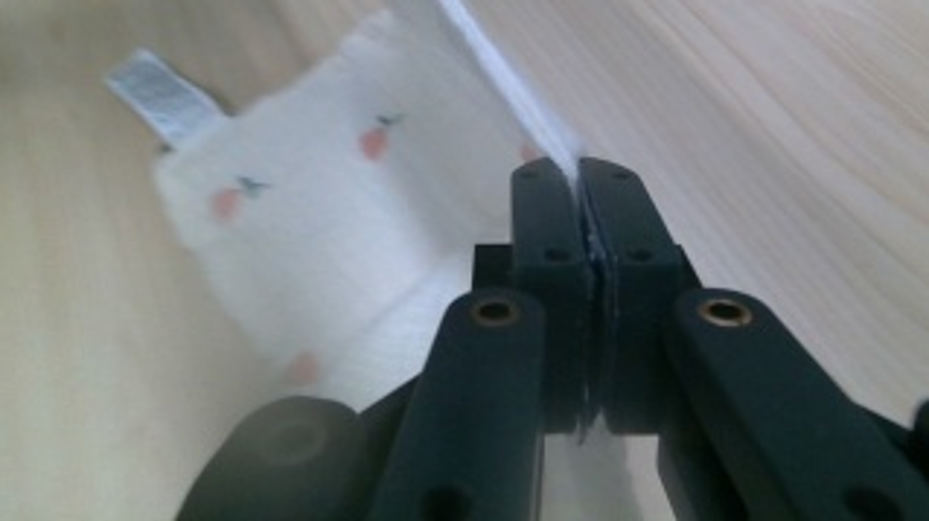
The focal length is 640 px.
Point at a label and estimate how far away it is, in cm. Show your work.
Location: (164, 100)
Edges: (146, 119), (184, 82)
Size in the image = sqrt((184 - 146)**2 + (119 - 82)**2) = 53 px
Actual size ~ 2.7 cm
Depth = focal length * actual size / size in the image = 640 * 2.7 / 53 = 32.6 cm
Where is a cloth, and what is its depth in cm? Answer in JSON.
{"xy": [339, 184], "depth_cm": 28.8}
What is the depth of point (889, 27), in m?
0.290
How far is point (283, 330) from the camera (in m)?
0.260
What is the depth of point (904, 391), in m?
0.215
